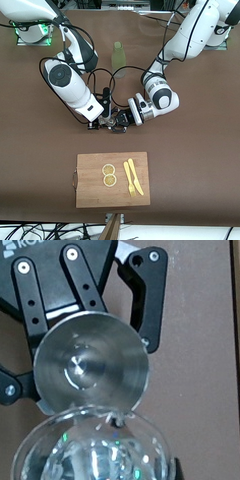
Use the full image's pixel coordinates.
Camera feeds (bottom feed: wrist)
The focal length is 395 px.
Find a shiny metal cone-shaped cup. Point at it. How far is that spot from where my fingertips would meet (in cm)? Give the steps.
Where the fingertips would meet: at (105, 478), depth ≈ 16.4 cm
Shiny metal cone-shaped cup: at (90, 362), depth ≈ 16.2 cm
Forward = object depth − fingertip depth = 16.2 − 16.4 = -0.2 cm
Right of the fingertips ≈ -0.6 cm
Down from the fingertips ≈ -4.9 cm
Total distance = √(forward² + right² + down²) = √((-0.2)² + (-0.6)² + (-4.9)²) = 4.9 cm
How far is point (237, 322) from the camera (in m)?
0.316
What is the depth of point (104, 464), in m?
0.134
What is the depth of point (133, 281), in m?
0.203
